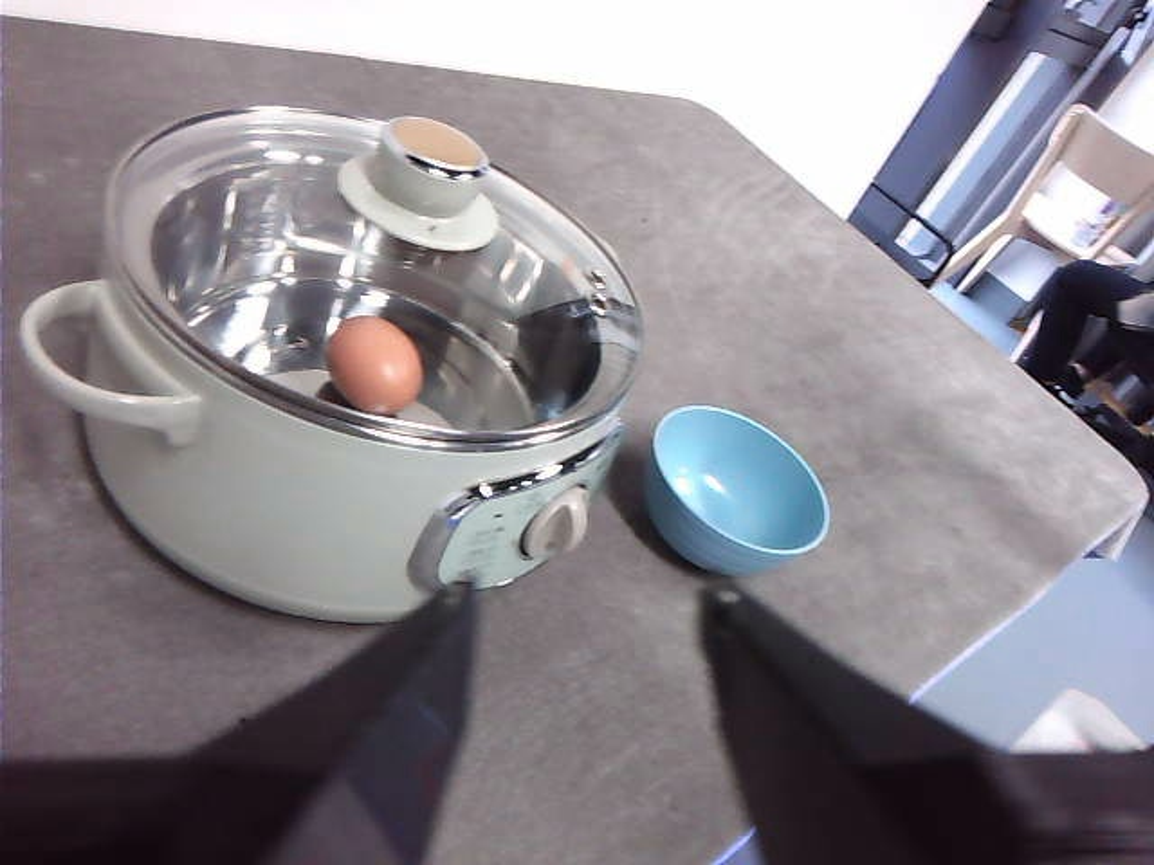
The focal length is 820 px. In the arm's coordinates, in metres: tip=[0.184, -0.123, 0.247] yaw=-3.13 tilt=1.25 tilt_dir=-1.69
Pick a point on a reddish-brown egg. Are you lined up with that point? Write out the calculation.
Reddish-brown egg: pixel (375, 363)
Going straight down, the gripper lands: below the image
Offset right in the image ≈ -0.052 m
Offset up in the image ≈ 0.237 m
Image right, in the arm's axes = (cos(yaw), sin(yaw)) = (cos(-3.13), sin(-3.13)) = (-1.000, -0.012)
Image up, in the arm's axes = (-sin(yaw), cos(yaw)) = (0.012, -1.000)
Move = offset right × image right + offset up × image up = -0.052 × (-1.000, -0.012) + 0.237 × (0.012, -1.000) = (0.055, -0.236) m
New position = tip + move = (0.184, -0.123) + (0.055, -0.236) = (0.239, -0.359) m
Length of the move = √(0.055² + (-0.236)²) = 0.242 m
Lined up (within 0.02 m)? 0.242 ≥ 0.02, so no
